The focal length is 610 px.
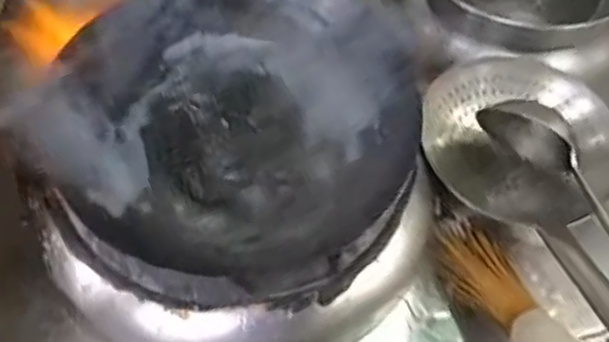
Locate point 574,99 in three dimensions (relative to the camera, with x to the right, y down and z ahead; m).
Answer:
(0.370, -0.101, 0.889)

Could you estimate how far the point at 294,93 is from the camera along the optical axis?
2.617 ft

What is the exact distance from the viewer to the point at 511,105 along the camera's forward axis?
0.819 m

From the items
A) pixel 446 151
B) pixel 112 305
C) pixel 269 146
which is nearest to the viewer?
pixel 112 305

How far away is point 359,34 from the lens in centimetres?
77.8

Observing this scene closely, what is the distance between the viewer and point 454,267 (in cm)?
79.3

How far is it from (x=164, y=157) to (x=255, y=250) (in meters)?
0.176

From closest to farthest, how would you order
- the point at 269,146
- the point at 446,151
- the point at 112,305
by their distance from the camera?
the point at 112,305 → the point at 269,146 → the point at 446,151

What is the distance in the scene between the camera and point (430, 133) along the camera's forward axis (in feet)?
2.919

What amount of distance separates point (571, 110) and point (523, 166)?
98 millimetres

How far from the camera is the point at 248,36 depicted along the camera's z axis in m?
0.842

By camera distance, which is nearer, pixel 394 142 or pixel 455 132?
pixel 394 142

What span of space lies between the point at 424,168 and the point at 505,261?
146 mm

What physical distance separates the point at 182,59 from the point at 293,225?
0.289m

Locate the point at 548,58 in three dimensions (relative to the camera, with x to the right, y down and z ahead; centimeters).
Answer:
(41.4, -19.5, 109.1)

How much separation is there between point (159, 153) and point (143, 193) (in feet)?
0.222

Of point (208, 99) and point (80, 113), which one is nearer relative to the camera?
point (80, 113)

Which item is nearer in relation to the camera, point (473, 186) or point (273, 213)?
point (273, 213)

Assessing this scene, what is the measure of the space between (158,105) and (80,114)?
0.116m

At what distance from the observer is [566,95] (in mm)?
893

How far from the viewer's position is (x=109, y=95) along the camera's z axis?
770mm

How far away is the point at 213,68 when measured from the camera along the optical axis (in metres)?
0.833

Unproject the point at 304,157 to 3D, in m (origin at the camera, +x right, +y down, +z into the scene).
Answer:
(0.000, -0.018, 0.764)
